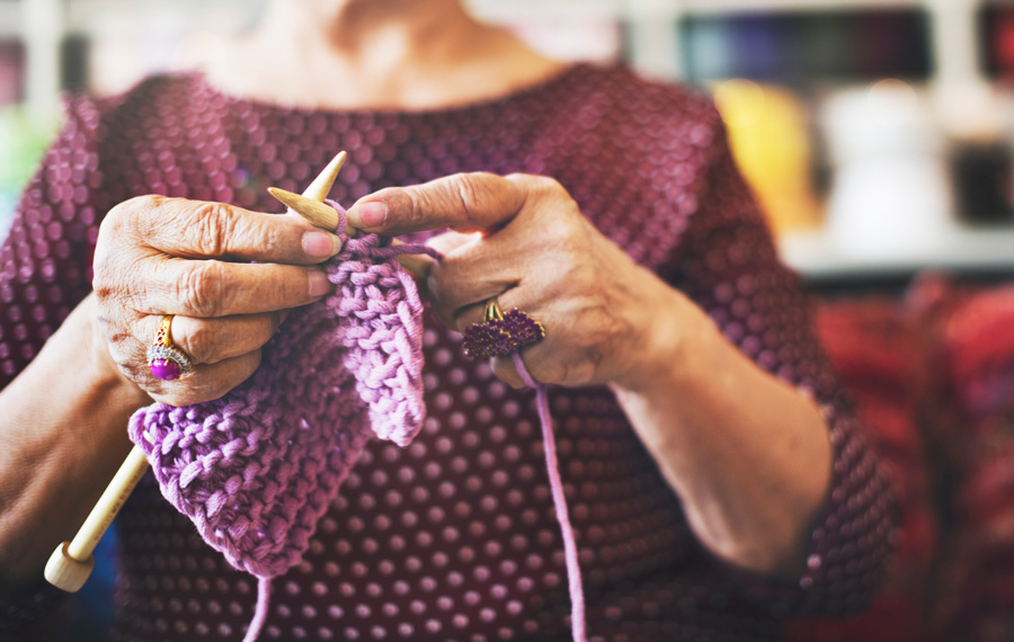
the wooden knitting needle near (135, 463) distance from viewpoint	39.5 cm
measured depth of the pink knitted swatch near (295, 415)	41.1 cm
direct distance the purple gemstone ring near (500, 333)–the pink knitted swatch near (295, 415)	8.8 cm
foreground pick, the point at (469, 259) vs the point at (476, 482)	The point at (469, 259)
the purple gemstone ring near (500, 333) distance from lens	41.9 cm
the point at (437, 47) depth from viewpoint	61.7 cm
